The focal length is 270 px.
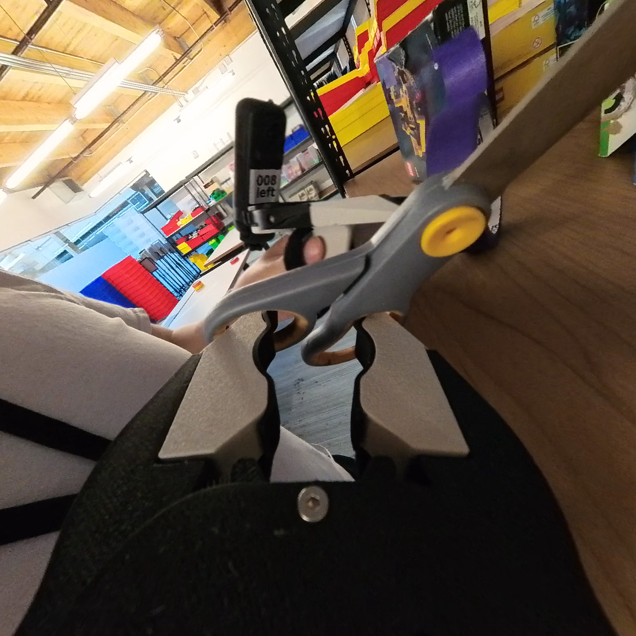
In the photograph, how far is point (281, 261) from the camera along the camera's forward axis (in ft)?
0.75

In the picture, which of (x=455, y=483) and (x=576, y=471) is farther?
(x=576, y=471)

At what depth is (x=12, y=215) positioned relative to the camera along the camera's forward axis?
474.2 cm

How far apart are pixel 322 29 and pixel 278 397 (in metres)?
2.92

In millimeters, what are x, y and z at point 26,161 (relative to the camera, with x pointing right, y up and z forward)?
(-3027, 1626, 2773)

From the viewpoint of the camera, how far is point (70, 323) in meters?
0.22

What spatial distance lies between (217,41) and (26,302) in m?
6.70

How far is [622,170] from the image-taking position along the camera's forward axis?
0.611 ft

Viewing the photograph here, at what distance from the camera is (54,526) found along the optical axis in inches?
5.81

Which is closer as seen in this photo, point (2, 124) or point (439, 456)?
point (439, 456)

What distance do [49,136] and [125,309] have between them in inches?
149.17

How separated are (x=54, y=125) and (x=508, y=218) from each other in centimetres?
619.0

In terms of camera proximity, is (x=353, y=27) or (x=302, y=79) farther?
(x=353, y=27)

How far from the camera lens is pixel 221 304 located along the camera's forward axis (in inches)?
3.79

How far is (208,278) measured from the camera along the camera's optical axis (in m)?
2.69

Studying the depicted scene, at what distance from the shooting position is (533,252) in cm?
17.4

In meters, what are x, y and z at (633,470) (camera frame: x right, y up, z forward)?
(0.102, -0.049, 0.086)
